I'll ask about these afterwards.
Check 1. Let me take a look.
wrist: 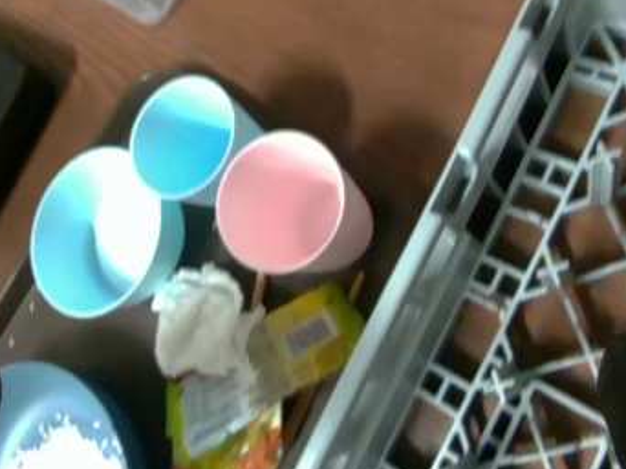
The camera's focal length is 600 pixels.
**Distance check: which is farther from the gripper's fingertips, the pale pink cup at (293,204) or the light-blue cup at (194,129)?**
light-blue cup

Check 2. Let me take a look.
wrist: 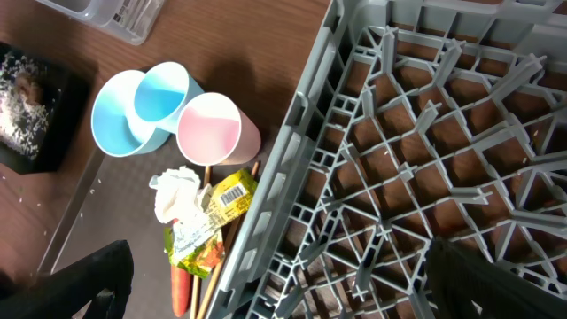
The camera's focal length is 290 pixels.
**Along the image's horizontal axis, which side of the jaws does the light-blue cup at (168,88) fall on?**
left

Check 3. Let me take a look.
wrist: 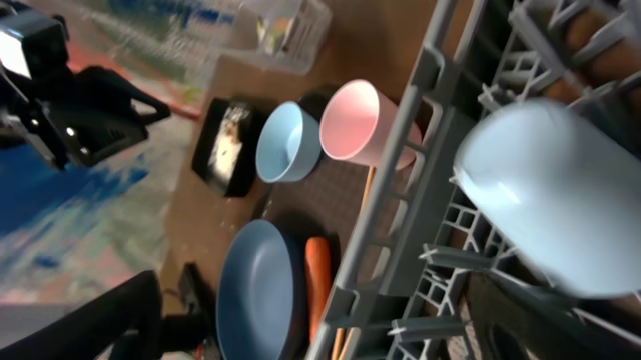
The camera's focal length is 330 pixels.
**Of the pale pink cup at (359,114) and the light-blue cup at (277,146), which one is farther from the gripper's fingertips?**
light-blue cup

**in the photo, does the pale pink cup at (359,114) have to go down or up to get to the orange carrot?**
down

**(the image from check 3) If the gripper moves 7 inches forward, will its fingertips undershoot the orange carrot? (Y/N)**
Y

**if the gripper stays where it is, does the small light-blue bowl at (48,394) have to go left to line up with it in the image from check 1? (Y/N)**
N

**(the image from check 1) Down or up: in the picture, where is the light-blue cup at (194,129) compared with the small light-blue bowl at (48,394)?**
up

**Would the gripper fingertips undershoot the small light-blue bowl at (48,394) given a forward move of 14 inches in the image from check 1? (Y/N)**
N

